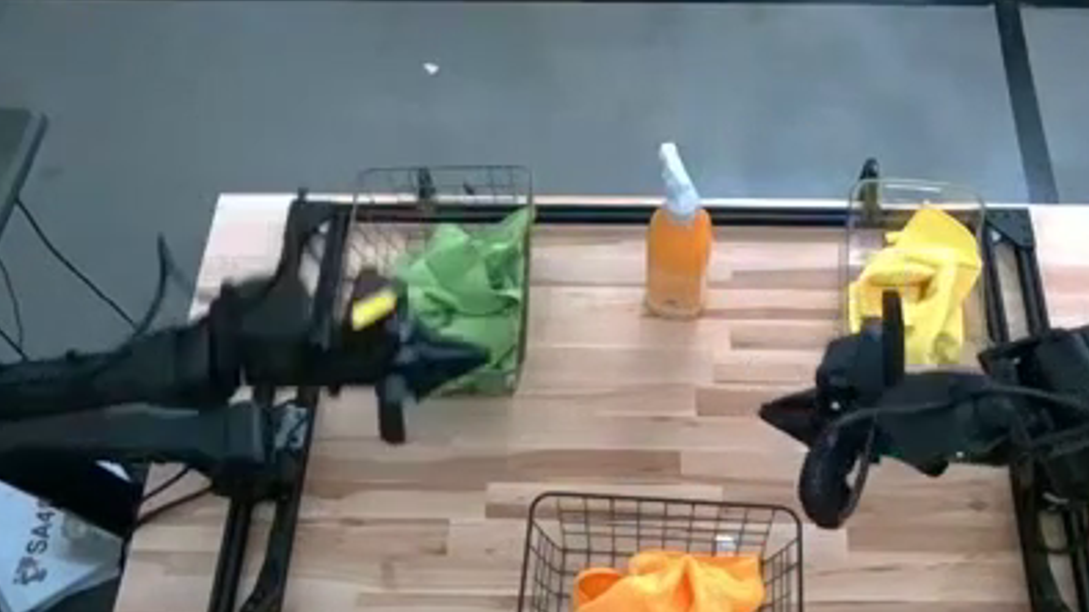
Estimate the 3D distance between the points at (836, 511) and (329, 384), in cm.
45.5
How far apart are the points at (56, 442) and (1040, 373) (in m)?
0.851
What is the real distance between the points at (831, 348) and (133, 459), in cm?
68.9
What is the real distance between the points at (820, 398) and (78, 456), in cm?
69.9
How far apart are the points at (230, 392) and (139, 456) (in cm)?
20.0
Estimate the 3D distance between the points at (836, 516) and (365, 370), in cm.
42.6
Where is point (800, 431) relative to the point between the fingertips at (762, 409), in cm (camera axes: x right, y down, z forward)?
2.8, 1.6, -3.1
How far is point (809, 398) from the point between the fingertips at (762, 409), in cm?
4.9
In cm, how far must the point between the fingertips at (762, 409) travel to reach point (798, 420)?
5.1
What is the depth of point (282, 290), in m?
0.712
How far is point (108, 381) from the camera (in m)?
0.738
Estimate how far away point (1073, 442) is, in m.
0.588
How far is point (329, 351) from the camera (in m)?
0.768
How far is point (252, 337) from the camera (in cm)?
70.2
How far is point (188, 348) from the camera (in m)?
0.749
